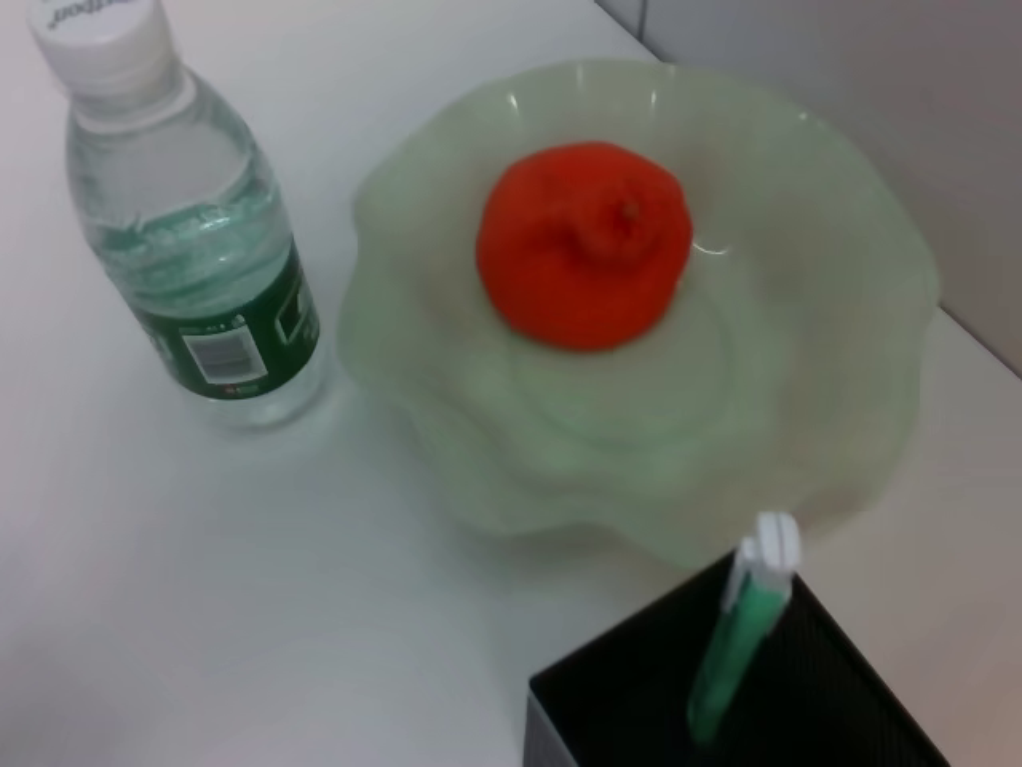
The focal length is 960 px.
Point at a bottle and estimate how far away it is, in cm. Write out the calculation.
Pixel: (192, 256)
Endpoints: (85, 238), (270, 169)
Size in pixels = sqrt((270 - 85)**2 + (238 - 169)**2) = 197 px
Real size ~ 5.8 cm
Distance = focal length * real size / size in pixels = 960 * 5.8 / 197 = 28.3 cm
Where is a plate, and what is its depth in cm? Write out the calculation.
Pixel: (831, 240)
Endpoints: (357, 254), (922, 364)
Size in pixels = sqrt((922 - 357)**2 + (364 - 254)**2) = 576 px
Real size ~ 20.4 cm
Distance = focal length * real size / size in pixels = 960 * 20.4 / 576 = 34.0 cm
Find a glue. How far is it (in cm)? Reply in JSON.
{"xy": [738, 631], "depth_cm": 23.9}
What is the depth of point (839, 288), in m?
0.373
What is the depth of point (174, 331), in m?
0.314
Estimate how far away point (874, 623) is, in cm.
34.4
